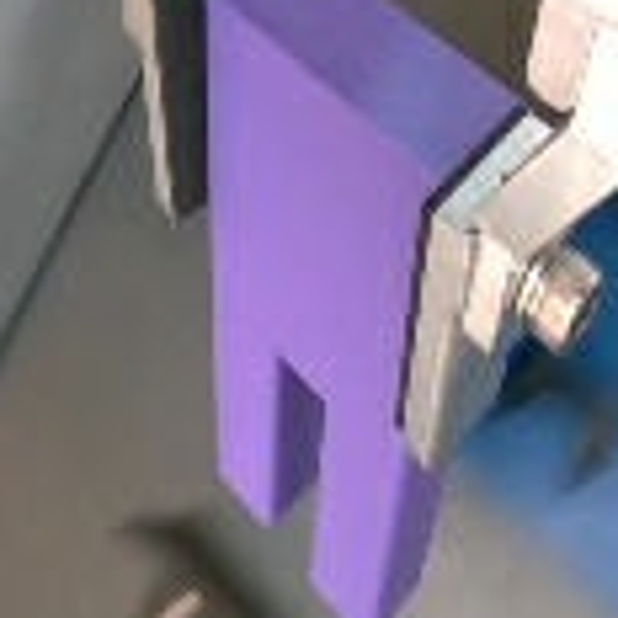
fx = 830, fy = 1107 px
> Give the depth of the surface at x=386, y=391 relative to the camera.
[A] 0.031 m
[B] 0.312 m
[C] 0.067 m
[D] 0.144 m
D
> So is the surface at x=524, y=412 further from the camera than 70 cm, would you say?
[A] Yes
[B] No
B
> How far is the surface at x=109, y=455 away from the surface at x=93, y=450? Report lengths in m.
0.011 m
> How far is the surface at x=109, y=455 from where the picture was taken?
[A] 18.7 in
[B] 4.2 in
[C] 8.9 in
A
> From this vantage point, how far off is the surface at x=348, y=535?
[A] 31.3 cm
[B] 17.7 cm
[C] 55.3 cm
B
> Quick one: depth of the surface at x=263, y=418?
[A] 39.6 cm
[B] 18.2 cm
B
